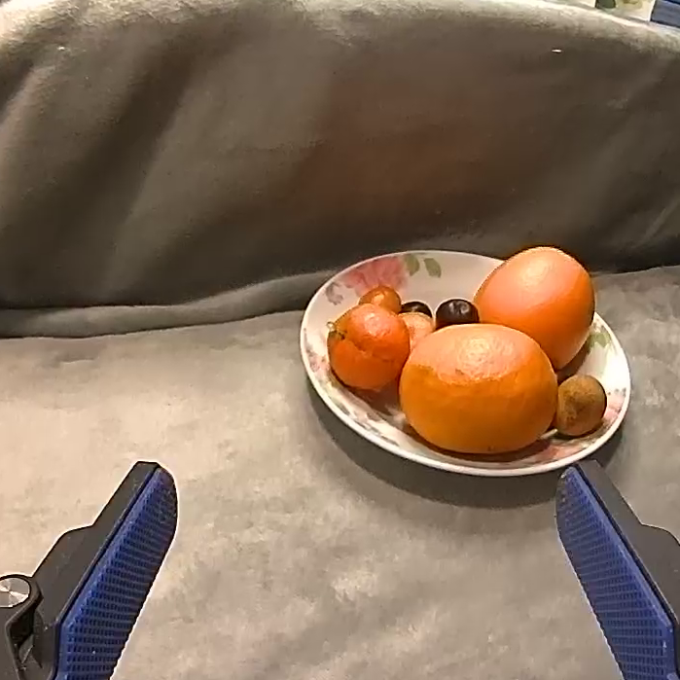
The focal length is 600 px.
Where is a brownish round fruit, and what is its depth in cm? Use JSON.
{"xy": [581, 399], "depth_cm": 26.5}
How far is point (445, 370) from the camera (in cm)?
24.6
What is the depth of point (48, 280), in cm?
32.6
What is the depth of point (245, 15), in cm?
27.5
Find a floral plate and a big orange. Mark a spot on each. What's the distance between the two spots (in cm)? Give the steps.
Floral plate: at (424, 275), depth ≈ 37.4 cm
Big orange: at (478, 390), depth ≈ 23.8 cm
Gap in the image plane ≈ 5.5 cm
Depth gap = 37.4 − 23.8 = 13.6 cm
Straight-line distance = √(gap in the image plane² + depth gap²) = √(5.5² + 13.6²) = 14.7 cm
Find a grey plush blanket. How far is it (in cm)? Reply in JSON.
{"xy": [160, 135], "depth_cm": 30.0}
